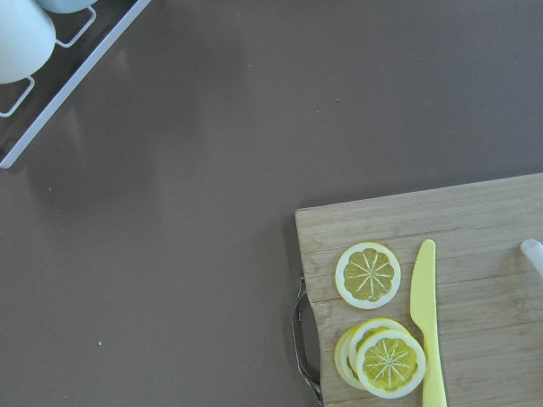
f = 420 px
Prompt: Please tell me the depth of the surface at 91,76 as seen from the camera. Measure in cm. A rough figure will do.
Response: around 41 cm

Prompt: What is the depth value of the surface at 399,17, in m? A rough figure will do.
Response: around 0.40 m

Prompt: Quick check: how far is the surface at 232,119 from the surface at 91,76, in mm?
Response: around 144 mm

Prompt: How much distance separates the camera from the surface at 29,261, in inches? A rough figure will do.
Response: around 16 in

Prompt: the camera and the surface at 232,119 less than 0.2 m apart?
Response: nope

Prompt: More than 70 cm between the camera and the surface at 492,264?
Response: nope

